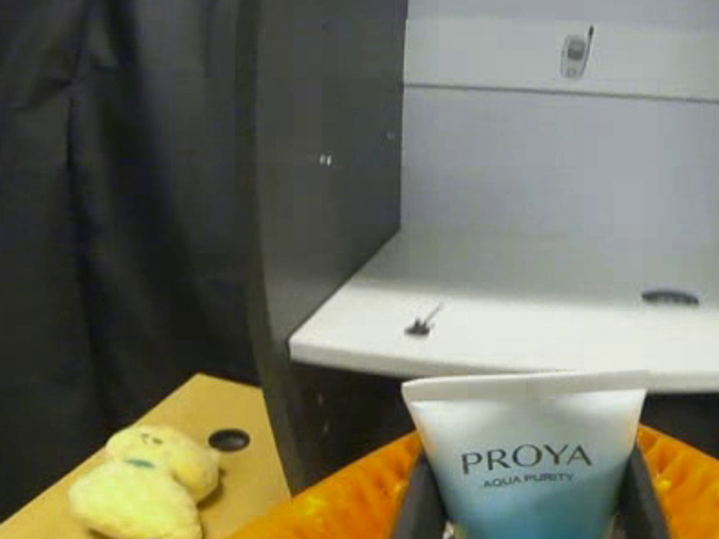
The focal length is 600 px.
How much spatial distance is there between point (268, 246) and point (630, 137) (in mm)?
356

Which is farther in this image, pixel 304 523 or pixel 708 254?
pixel 708 254

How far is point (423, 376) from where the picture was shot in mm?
337

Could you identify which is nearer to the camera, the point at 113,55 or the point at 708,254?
the point at 708,254

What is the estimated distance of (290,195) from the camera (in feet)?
1.174

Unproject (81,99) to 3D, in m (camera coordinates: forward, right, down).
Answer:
(0.848, -0.463, -0.274)

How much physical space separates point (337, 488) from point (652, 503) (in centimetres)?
6.7

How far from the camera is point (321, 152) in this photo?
0.390 meters

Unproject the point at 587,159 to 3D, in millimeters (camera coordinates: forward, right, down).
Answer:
(512, 208, -115)

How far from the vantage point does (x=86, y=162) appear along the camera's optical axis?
86.1cm

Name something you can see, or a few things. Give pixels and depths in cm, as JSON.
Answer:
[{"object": "open cabinet", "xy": [308, 42], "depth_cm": 34.1}, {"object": "tube", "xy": [526, 498], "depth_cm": 12.4}, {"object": "shelf", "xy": [563, 334], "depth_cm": 35.0}]

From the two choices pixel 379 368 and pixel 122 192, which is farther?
pixel 122 192

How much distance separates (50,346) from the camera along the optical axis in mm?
871

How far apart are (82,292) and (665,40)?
92.0 centimetres

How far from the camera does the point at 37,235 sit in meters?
0.837

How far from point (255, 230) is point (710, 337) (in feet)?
0.913

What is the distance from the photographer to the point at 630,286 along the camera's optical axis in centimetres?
41.4

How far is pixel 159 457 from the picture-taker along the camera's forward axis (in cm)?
59.4
